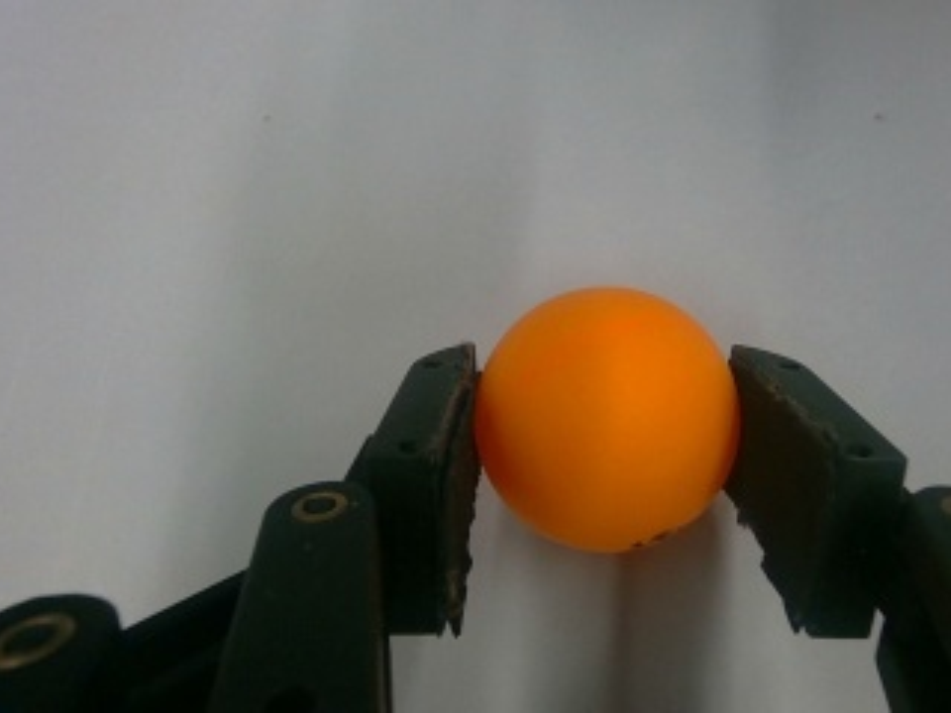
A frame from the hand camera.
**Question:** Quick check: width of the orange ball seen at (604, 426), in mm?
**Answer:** roughly 33 millimetres

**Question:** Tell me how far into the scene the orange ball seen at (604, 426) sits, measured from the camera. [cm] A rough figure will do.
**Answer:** That's 7 centimetres.

